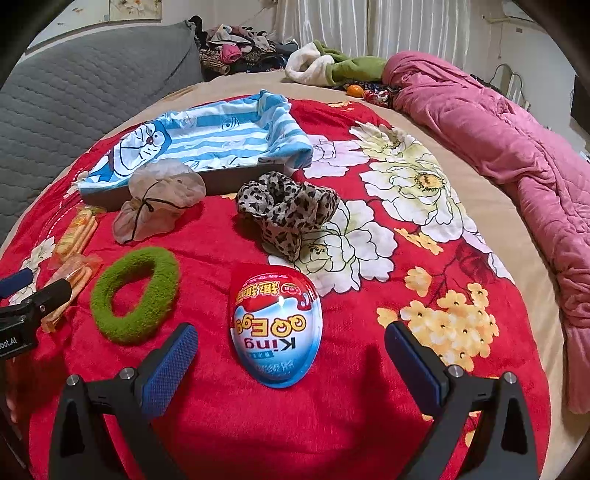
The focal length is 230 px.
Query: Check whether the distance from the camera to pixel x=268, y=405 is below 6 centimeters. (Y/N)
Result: N
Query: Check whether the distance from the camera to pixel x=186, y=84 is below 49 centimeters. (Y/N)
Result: N
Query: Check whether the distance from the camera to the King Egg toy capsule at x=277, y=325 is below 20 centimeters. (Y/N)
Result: Y
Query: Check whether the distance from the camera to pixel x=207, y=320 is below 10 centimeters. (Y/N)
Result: N
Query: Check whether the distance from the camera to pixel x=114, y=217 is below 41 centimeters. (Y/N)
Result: Y
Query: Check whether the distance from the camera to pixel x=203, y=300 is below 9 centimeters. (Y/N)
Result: N
